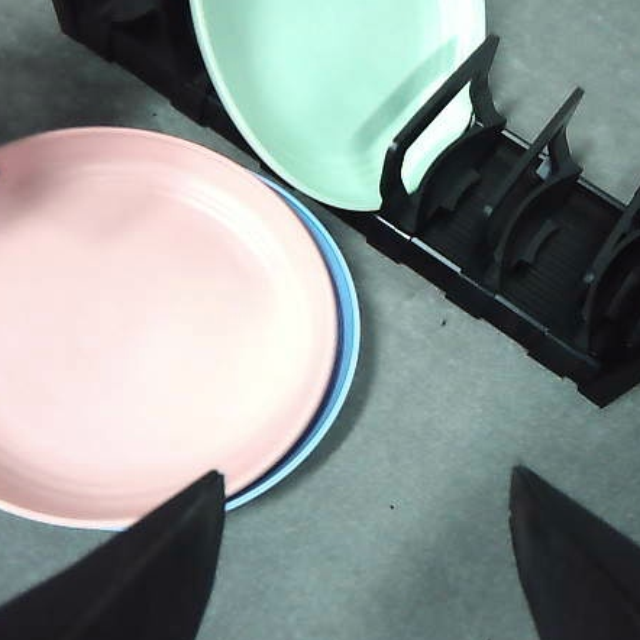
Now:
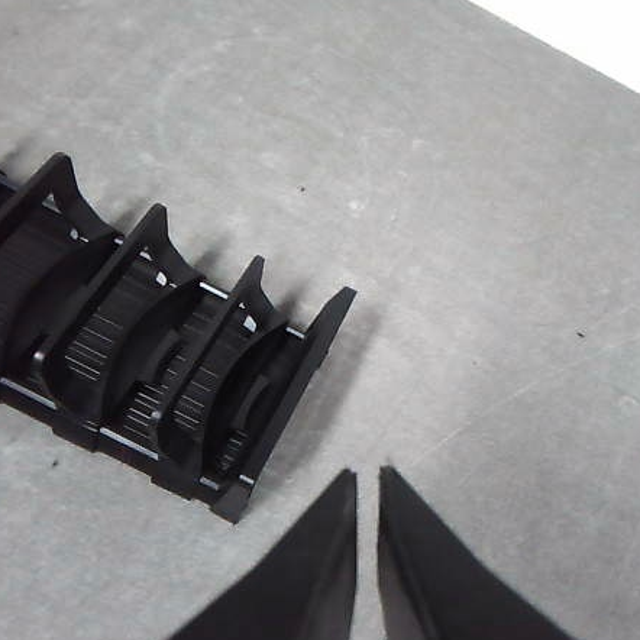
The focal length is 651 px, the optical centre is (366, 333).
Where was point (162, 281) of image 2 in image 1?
[544, 173]
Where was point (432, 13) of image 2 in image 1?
out of view
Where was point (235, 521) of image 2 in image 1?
[602, 406]
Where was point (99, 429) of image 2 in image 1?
[495, 295]
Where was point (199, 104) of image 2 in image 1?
[562, 19]
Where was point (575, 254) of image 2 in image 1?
out of view
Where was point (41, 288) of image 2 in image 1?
[447, 164]
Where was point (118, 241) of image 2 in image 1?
[502, 133]
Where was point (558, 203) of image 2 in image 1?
out of view
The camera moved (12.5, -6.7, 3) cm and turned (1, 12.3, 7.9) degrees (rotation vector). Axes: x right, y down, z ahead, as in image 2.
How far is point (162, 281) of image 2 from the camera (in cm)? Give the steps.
Match in image 1: (544, 173)
Lens distortion: small
Without the rotation = (544, 173) rotated by (-1, -12.3, -7.9) degrees = (378, 177)
Shift in x = 378 - 162 = 216 px
Pixels from centre = 378 - 366 = 12 px
Depth = (focal length · move right - pixels from centre · move ahead) / shift = (651 · 12.5 - 12 · 3) / 216 = (8137.5 - 36) / 216 = 8101.5 / 216 = 37.5 cm
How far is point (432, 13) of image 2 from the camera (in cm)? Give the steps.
Match in image 1: out of view, so can't triangulate
Depth ≈ 58.6 cm
